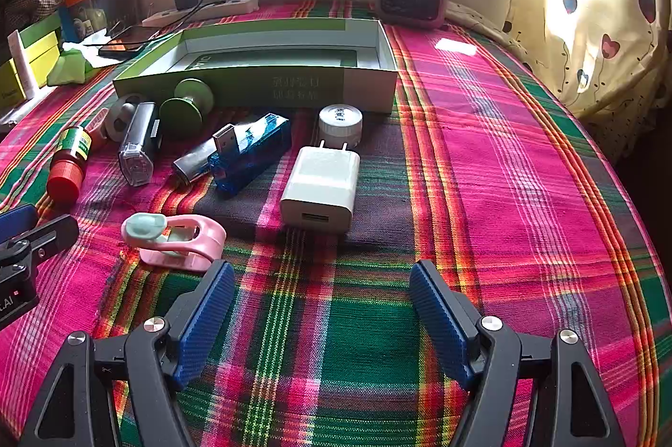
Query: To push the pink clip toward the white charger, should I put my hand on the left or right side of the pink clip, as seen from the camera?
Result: Left.
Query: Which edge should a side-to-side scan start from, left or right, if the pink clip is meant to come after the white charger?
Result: Right.
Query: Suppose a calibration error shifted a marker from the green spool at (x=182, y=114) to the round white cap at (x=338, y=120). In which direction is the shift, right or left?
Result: Right.
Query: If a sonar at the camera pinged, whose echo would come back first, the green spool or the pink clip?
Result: The pink clip.
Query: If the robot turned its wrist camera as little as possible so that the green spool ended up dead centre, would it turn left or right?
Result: Left.
